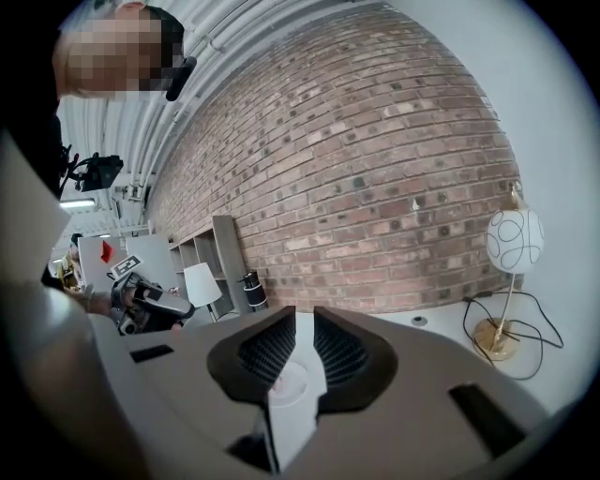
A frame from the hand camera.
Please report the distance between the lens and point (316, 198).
I'd say 54.3cm.
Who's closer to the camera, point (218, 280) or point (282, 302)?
Point (282, 302) is closer to the camera.
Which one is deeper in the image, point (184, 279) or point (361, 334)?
It's point (184, 279).
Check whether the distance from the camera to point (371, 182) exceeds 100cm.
No
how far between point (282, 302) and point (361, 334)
They're about 71.8cm apart.
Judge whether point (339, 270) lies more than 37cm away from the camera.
Yes
